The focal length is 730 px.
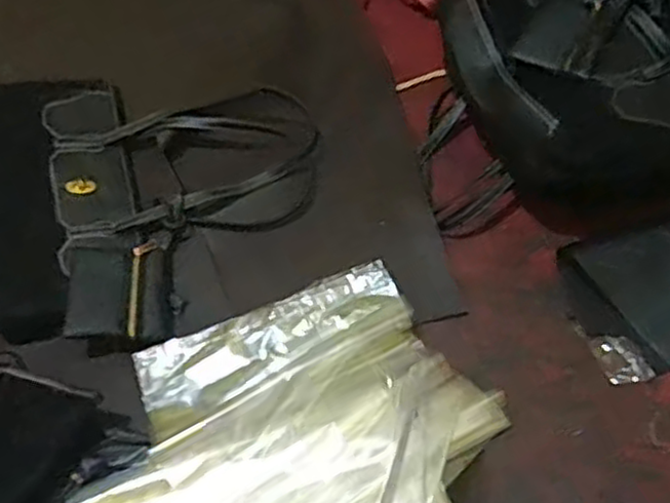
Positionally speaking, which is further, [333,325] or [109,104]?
[109,104]

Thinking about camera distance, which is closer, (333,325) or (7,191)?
(333,325)

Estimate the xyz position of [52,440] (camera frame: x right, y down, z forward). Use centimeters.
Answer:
(-28.4, 19.3, 75.1)

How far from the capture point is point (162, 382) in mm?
845

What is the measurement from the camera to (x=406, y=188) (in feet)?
3.099

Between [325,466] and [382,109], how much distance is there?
0.524 meters

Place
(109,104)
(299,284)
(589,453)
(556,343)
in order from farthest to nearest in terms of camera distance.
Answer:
(109,104) > (299,284) > (556,343) > (589,453)

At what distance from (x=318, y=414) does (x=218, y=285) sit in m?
0.245

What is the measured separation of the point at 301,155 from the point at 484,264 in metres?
0.291

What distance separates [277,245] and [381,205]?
14.1 cm

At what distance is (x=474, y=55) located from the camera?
0.911 metres

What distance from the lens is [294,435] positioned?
737 mm

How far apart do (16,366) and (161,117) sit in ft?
1.361

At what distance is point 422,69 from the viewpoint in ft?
3.664

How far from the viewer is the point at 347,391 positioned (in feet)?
2.499

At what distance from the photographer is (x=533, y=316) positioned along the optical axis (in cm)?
83.9

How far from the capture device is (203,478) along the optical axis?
731 mm

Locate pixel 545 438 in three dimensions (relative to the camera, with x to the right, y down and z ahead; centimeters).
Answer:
(22.6, 20.0, 75.1)

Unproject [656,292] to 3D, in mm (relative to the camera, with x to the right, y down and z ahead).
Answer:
(377, 47, 828)

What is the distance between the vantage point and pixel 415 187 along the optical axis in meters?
0.946

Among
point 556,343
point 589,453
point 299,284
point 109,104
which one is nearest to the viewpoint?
point 589,453

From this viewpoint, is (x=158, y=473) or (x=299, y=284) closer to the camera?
(x=158, y=473)

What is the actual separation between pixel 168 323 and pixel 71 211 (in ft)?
0.695
